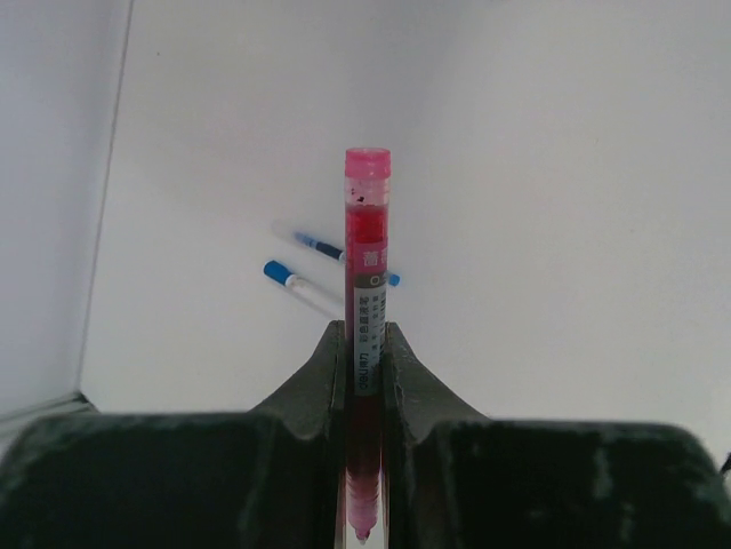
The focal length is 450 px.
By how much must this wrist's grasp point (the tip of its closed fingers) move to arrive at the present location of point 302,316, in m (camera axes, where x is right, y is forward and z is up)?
(-0.062, 0.280, -0.021)

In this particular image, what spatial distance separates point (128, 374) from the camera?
614mm

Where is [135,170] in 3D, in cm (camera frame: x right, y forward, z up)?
(-29.6, 56.0, 13.2)

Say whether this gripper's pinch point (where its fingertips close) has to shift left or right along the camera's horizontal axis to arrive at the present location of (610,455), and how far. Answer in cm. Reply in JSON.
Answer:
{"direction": "right", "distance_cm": 2.0}

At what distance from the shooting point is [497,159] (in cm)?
31.6

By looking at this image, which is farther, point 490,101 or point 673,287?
point 490,101

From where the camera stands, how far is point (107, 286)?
2.041 feet

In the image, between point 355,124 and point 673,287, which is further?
point 355,124

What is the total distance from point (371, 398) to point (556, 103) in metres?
0.264

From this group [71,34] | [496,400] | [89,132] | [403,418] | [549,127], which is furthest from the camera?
[89,132]

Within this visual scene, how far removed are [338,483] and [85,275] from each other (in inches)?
27.40

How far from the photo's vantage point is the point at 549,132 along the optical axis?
0.296m

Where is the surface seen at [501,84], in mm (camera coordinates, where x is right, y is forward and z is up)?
(93, 310, 134)

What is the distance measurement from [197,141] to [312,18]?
0.189m

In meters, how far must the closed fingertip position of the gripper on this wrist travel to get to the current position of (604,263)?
0.208

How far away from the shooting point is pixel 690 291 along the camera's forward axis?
262 millimetres

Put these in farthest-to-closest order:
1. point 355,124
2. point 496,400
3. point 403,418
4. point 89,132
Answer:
1. point 89,132
2. point 355,124
3. point 496,400
4. point 403,418

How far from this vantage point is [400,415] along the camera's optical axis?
0.075 meters

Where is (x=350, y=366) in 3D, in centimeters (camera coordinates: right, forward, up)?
(-0.5, 10.7, -2.2)

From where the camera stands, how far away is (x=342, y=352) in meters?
0.111

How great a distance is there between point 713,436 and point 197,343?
48.4cm

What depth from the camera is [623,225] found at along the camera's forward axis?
27.8cm

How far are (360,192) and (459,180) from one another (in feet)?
0.846

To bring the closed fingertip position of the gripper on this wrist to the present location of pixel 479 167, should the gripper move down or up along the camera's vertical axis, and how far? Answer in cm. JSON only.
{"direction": "up", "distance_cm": 9.7}

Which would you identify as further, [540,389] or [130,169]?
[130,169]

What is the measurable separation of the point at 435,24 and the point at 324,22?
108mm

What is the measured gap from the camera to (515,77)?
11.97 inches
